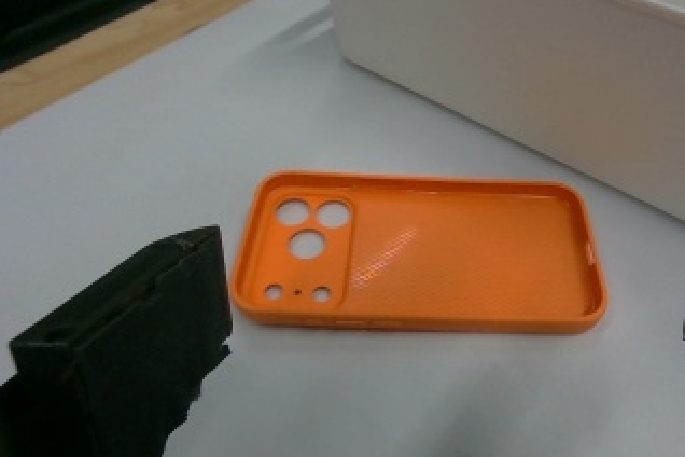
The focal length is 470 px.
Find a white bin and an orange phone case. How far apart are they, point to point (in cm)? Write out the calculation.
White bin: at (647, 89), depth ≈ 18.4 cm
Orange phone case: at (421, 253), depth ≈ 21.1 cm
Gap in the image plane ≈ 11.1 cm
Depth gap = 21.1 - 18.4 = 2.7 cm
Total distance = √(gap in the image plane² + depth gap²) = √(11.1² + 2.7²) = 11.4 cm
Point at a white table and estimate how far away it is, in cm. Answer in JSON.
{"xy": [95, 173], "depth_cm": 24.4}
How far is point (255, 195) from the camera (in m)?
0.217
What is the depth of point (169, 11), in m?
0.381
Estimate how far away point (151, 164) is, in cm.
24.7
